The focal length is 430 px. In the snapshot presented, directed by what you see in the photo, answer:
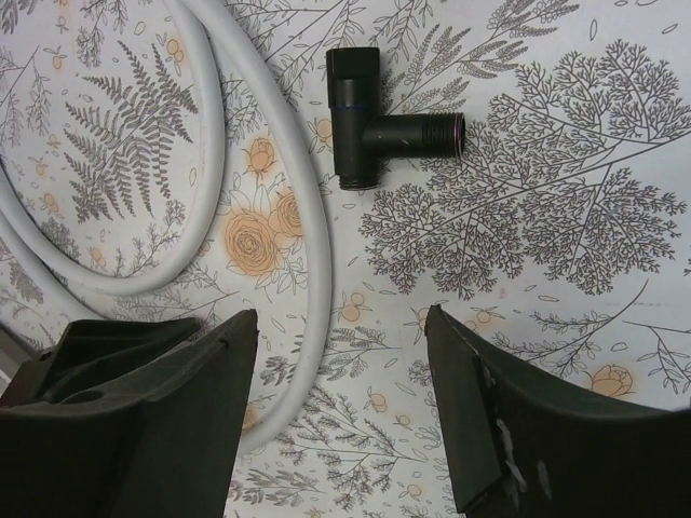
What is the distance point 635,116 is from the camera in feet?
0.559

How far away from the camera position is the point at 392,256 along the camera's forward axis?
0.233 m

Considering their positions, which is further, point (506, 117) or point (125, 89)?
point (125, 89)

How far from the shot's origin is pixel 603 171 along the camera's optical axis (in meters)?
0.181

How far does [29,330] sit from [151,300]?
0.190m

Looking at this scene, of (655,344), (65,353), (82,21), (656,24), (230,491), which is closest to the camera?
(656,24)

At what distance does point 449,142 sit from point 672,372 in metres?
0.148

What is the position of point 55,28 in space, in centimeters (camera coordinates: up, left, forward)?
(15.7, 19.4, 28.1)

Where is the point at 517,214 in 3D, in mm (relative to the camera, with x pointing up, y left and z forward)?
(23, -81, 200)

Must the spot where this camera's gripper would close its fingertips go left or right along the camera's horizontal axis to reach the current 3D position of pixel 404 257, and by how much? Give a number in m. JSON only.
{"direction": "right", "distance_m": 0.033}

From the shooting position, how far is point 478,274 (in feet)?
0.711

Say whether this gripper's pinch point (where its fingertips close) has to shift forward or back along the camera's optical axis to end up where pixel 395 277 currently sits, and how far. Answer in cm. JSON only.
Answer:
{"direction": "forward", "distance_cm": 8.7}

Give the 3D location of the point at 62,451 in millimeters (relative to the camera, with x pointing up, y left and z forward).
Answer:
(-22, 34, 50)

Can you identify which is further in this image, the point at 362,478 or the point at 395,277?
the point at 362,478

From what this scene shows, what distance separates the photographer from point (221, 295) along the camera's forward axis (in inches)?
11.58

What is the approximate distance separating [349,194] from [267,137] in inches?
2.32

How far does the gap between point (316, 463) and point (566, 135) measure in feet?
0.867

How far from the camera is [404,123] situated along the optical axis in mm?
190

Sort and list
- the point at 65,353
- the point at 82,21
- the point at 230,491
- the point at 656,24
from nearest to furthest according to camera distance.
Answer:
the point at 656,24 → the point at 65,353 → the point at 82,21 → the point at 230,491

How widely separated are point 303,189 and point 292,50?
0.072 meters

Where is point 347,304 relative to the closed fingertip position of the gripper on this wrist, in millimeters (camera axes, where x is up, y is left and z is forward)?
(-6, -2, 106)

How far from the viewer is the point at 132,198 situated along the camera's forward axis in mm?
301

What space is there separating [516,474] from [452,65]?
17.5 centimetres

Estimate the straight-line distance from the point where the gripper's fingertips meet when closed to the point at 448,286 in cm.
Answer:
9.5

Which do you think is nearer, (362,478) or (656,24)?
(656,24)

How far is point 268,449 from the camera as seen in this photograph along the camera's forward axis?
32.5cm

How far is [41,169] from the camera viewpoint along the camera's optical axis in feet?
1.087
